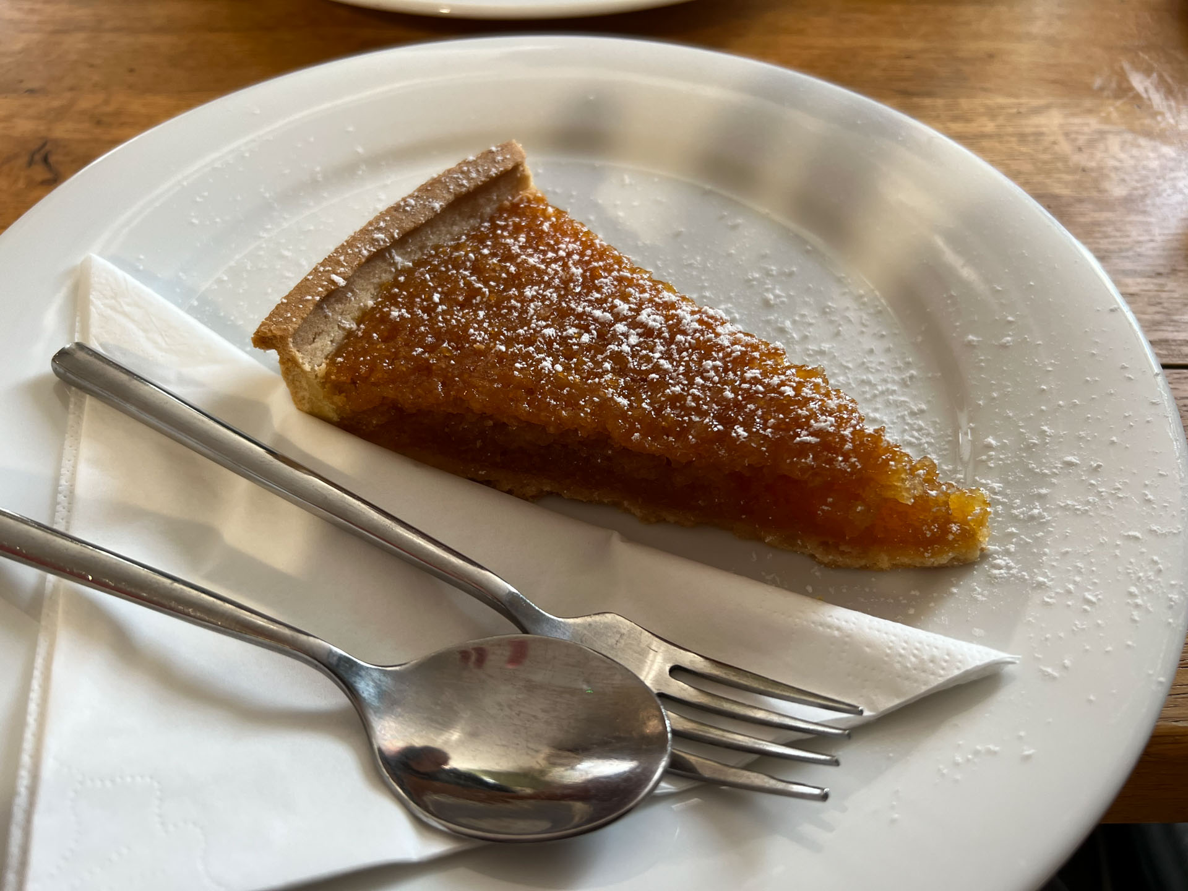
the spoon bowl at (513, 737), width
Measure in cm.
Around 3.3 centimetres.

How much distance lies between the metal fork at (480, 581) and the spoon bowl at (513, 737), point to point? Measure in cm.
Around 2.9 centimetres.

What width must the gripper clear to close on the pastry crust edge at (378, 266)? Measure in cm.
Around 1.3 centimetres.

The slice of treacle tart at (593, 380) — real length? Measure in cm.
Around 14.9 centimetres.

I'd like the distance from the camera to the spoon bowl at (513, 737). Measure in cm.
Around 18.1 centimetres.

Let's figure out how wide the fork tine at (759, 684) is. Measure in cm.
Around 0.3 centimetres.

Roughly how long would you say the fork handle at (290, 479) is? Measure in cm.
Around 10.5 centimetres.

